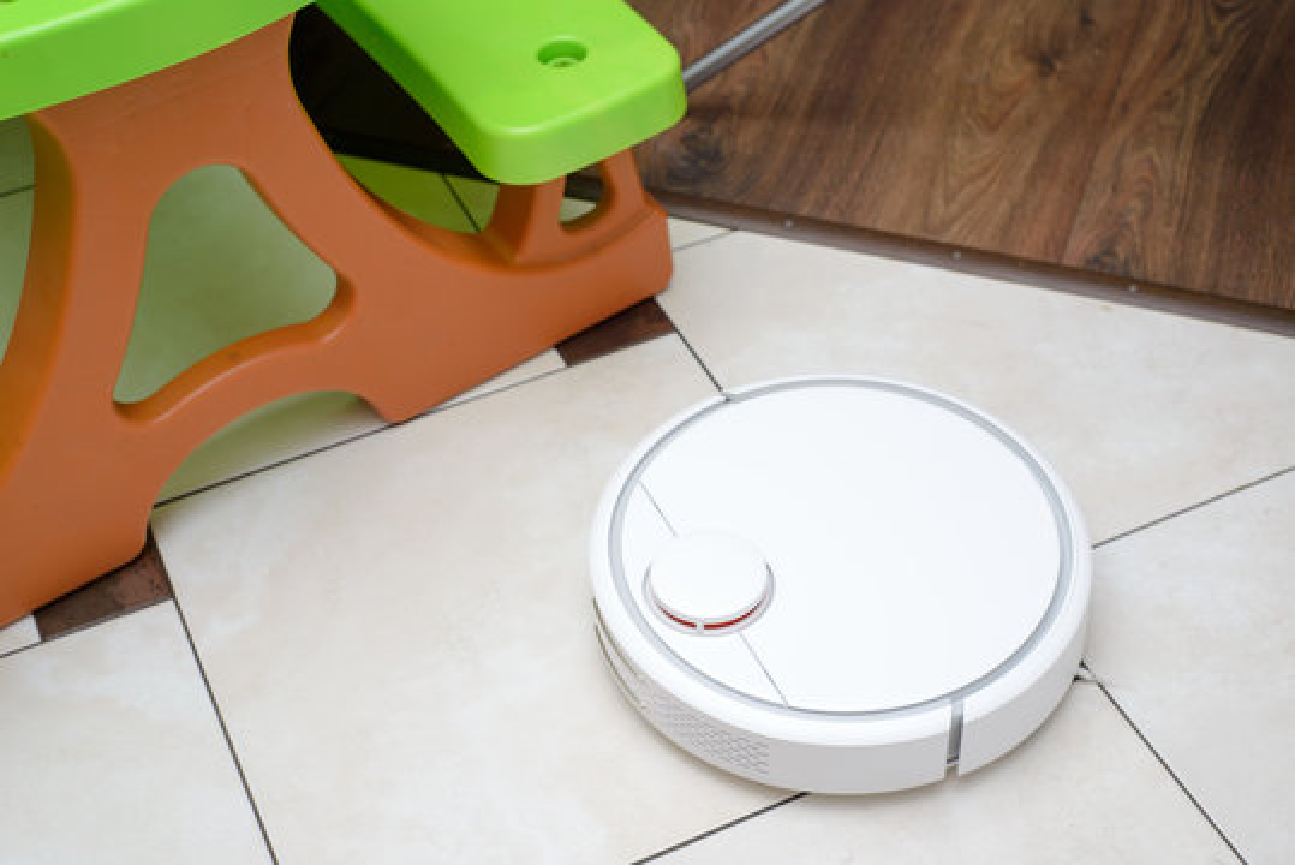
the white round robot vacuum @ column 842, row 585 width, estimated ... 0.34 m
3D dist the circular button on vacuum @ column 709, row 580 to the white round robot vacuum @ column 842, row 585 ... 0.09 m
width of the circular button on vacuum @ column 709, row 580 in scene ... 0.09 m
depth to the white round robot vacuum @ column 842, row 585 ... 1.54 m
